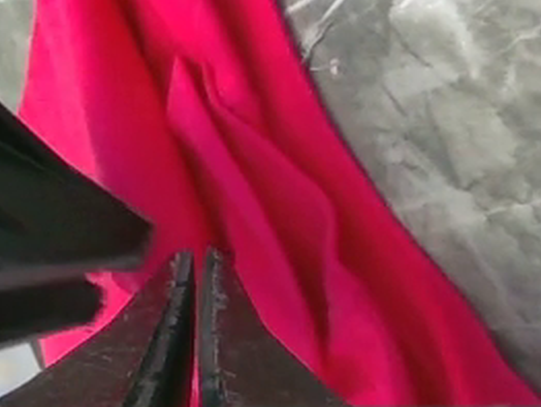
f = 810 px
- the point at <380, 25> depth: 17.5 centimetres
- camera distance difference the point at <451, 40> vs the point at <304, 401>: 7.8 centimetres
- the point at <153, 222> z-depth: 21.4 centimetres
- closer to camera (the point at <170, 300> vs the point at <203, 116>): the point at <170, 300>
